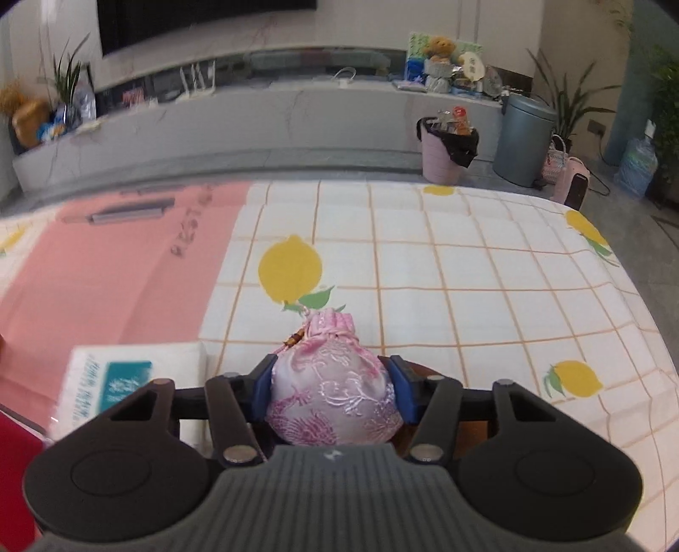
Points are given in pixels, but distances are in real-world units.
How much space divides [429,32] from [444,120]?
623 mm

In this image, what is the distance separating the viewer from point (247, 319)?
0.196m

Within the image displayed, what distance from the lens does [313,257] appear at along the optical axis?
0.232 meters

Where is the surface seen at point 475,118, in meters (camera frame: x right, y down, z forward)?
(0.627, -0.749, 1.165)

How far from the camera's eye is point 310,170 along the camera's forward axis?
3.932ft

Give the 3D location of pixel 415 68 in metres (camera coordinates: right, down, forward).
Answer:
(0.392, -1.052, 1.223)

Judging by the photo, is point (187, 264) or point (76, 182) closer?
point (187, 264)

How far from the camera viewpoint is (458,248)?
0.787ft

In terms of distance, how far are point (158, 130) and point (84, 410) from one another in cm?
157.2

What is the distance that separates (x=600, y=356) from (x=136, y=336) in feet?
1.062

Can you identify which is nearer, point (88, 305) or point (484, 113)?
point (88, 305)

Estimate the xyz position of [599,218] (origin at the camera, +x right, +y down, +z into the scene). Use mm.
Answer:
(1249, -329, 1080)

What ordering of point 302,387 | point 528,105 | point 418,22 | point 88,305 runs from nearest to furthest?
point 302,387 < point 88,305 < point 528,105 < point 418,22

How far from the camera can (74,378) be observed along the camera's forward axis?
0.137 meters

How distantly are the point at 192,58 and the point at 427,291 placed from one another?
172.2cm

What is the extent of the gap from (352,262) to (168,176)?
1353mm

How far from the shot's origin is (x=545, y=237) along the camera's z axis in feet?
0.832

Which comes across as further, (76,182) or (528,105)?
(76,182)

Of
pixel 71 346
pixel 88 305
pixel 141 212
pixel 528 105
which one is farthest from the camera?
pixel 528 105

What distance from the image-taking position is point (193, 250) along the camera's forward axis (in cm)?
23.7

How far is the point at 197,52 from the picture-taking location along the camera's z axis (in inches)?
46.18

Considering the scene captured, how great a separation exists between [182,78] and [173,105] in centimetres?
24.6

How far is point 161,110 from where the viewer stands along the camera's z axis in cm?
117.5
